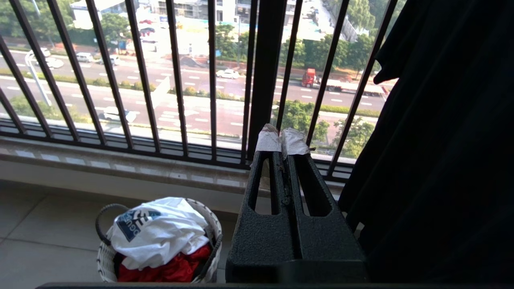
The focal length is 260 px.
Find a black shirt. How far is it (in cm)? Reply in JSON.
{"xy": [442, 160], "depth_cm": 41.0}
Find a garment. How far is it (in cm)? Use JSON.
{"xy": [161, 233], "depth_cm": 76.7}
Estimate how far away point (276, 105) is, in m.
1.02
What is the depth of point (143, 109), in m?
1.07
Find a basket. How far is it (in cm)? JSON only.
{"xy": [106, 260], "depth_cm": 81.8}
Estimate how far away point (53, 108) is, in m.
1.13
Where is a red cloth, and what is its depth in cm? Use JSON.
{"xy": [169, 271], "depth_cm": 75.1}
